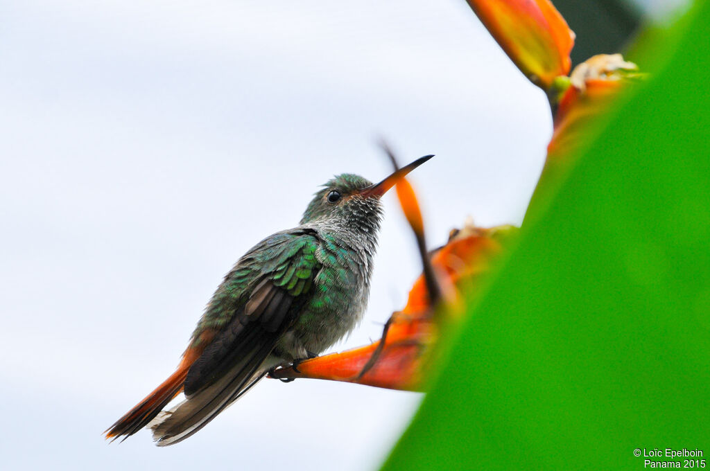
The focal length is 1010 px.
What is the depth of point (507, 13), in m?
0.122
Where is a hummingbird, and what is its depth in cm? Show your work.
Pixel: (274, 308)
Edge pixels: (124, 439), (425, 155)
Apparent span = sqrt((425 - 124)**2 + (439 - 155)**2) = 414 px
Actual span ~ 9.5 cm
Distance = focal length * actual span / apparent span = 1010 * 9.5 / 414 = 23.2 cm
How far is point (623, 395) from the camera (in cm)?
9.3
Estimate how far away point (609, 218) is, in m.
0.092
